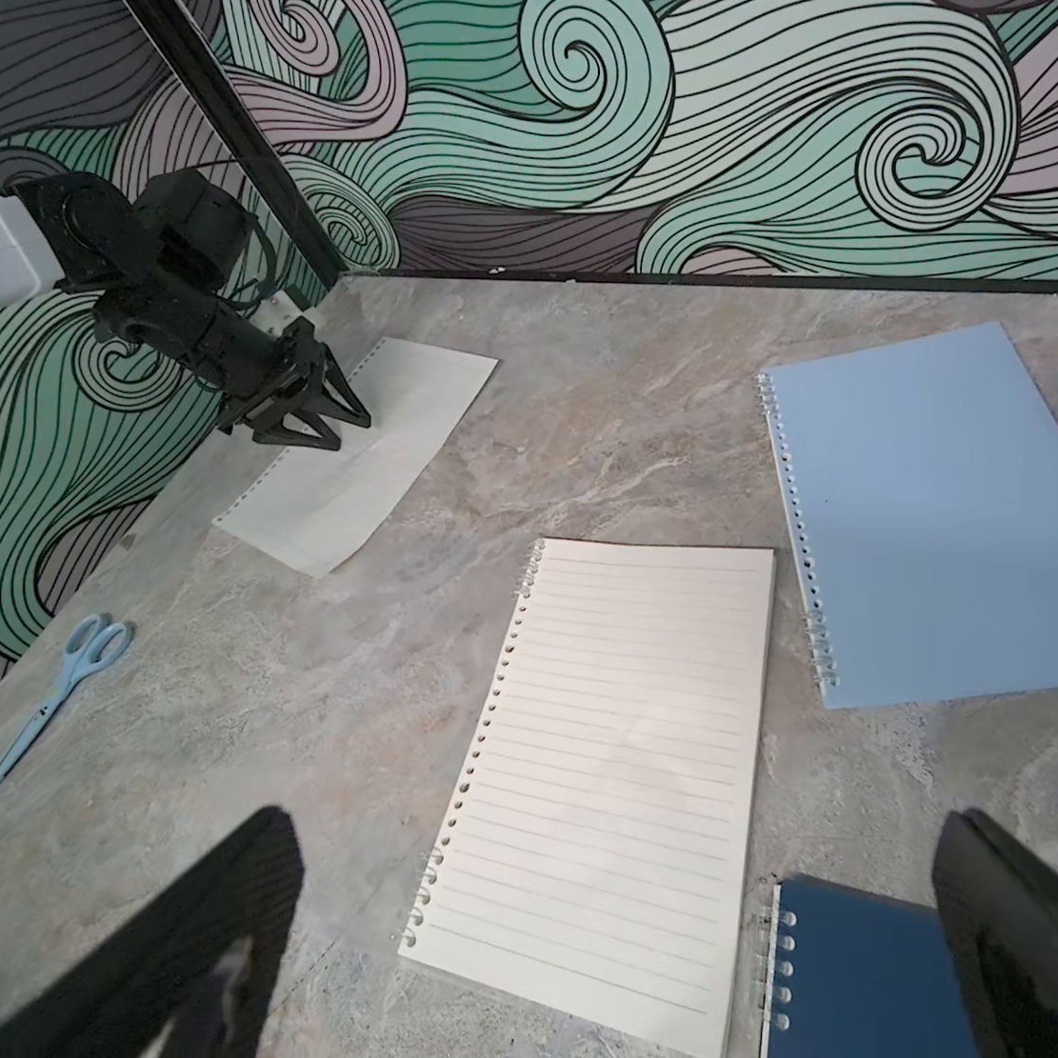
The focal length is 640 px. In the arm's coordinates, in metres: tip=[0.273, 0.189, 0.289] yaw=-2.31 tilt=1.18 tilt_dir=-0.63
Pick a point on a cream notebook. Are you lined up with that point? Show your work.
Cream notebook: at (618, 709)
Where the gripper would land if lowered vertically: (762, 1000)
Error right in the image ~ -0.068 m
Error up in the image ~ 0.136 m
Image right, in the arm's axes = (cos(yaw), sin(yaw)) = (cos(-2.31), sin(-2.31)) = (-0.674, -0.739)
Image up, in the arm's axes = (-sin(yaw), cos(yaw)) = (0.739, -0.674)
Move = error right * image right + error up * image up = -0.068 * (-0.674, -0.739) + 0.136 * (0.739, -0.674) = (0.146, -0.041) m
Target = tip + move = (0.273, 0.189) + (0.146, -0.041) = (0.419, 0.148) m
Distance to move = sqrt(0.146**2 + (-0.041)**2) = 0.152 m
Lined up (within 0.02 m)? 0.152 >= 0.02, so no
